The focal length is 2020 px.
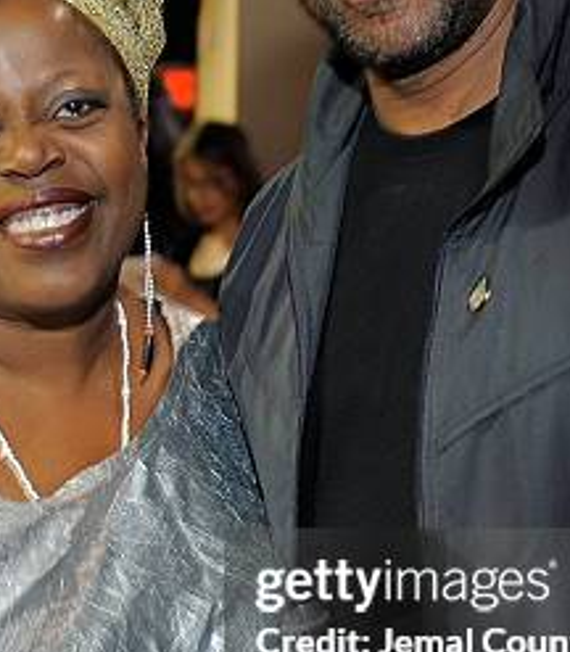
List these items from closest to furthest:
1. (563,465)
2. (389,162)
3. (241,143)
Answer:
(563,465) → (389,162) → (241,143)

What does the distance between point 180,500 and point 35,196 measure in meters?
0.27

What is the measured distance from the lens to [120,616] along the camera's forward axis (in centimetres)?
154

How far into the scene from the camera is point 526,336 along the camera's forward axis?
1524 mm

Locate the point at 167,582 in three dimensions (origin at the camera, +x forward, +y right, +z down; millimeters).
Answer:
(1568, -92, 199)

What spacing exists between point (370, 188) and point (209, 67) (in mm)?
8799

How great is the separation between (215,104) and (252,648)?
26.1ft

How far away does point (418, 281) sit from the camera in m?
1.67

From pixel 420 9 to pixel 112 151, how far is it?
11.5 inches

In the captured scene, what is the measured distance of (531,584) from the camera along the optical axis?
4.95ft

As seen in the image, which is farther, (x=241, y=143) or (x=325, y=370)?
(x=241, y=143)

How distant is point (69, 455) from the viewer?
5.35 feet

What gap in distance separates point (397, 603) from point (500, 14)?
0.52m

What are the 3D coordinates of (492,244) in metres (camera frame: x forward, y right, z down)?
(1.57, 0.16, -0.06)

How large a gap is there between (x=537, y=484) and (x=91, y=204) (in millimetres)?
418

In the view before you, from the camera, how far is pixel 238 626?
1.59 meters

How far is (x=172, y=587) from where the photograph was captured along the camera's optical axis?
1.57m

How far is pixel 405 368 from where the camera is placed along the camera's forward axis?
64.4 inches

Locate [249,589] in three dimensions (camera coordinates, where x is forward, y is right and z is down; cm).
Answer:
(160, -3, 21)

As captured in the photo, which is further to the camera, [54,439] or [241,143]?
[241,143]

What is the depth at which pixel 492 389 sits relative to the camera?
1527mm

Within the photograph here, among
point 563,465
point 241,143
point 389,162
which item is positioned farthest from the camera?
point 241,143
